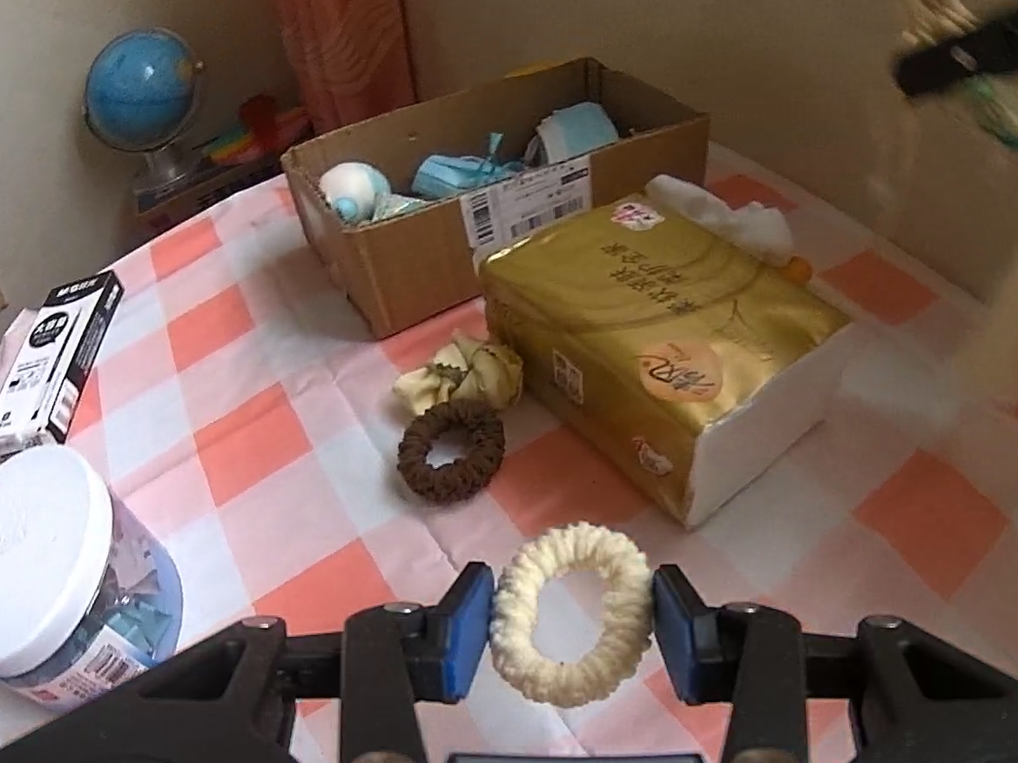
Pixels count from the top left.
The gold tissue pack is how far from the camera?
~23.3 centimeters.

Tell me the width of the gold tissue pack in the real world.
~14.2 centimeters.

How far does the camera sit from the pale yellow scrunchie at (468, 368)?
~28.5 centimeters.

